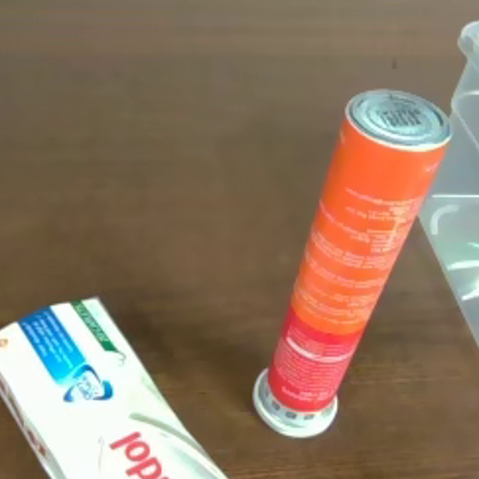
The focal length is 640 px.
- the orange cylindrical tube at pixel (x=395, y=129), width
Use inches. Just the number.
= 1.0
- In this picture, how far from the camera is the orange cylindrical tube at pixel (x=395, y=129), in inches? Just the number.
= 6.3
